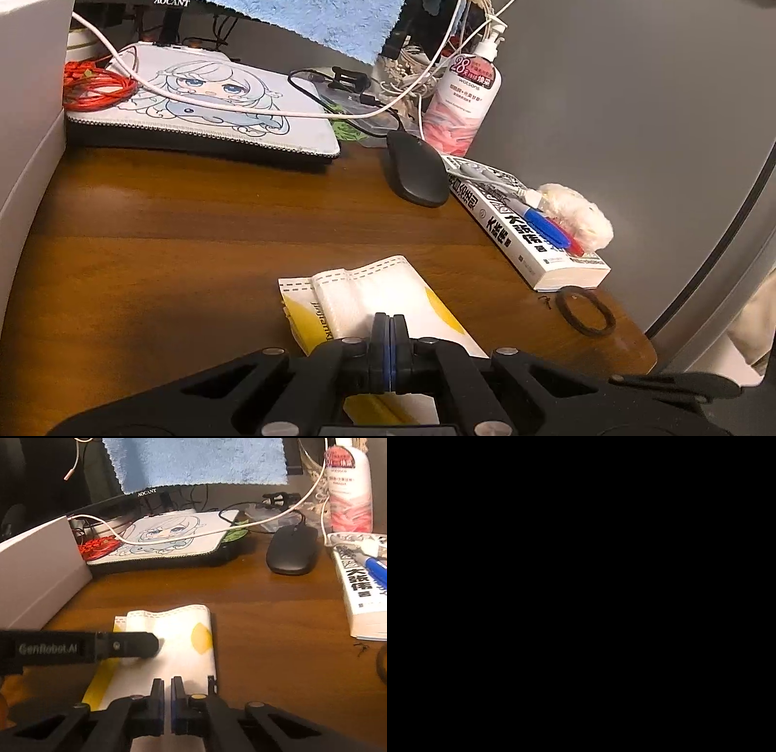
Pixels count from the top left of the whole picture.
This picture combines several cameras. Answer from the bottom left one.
Seen from the camera, the wooden desk located at (276, 616) lies at a depth of 21.9 cm.
Seen from the camera, point (18, 479) lies at a depth of 50.1 cm.
Seen from the camera, point (285, 530) lies at a depth of 31.6 cm.
Seen from the camera, point (209, 683) lies at a depth of 16.0 cm.
